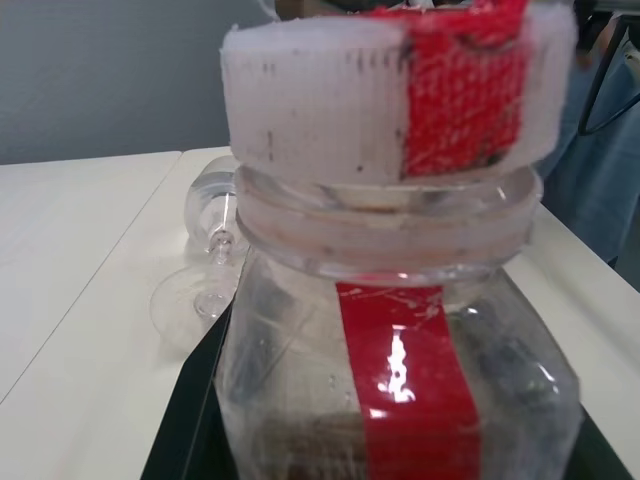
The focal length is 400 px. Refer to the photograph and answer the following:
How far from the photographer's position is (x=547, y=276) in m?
0.285

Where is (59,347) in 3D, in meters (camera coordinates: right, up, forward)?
(-0.172, -0.069, 0.256)

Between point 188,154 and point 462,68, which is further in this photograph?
point 188,154

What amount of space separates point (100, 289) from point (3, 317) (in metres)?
0.067

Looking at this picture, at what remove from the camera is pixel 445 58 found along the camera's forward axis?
0.310 feet

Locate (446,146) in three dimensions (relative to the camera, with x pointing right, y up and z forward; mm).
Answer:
(34, 26, 106)

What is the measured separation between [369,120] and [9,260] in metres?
0.391

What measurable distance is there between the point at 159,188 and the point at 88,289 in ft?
0.578

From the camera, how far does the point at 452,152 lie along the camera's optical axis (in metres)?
0.108

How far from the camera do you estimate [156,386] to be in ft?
0.740

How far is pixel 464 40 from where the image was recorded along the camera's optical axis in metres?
0.098

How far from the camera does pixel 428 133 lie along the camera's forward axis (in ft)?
0.326

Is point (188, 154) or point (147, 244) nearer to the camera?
point (147, 244)

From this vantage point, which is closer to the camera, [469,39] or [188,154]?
[469,39]

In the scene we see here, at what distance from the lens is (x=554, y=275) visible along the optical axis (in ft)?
0.934

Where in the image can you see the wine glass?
(208, 251)

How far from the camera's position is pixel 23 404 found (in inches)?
8.73
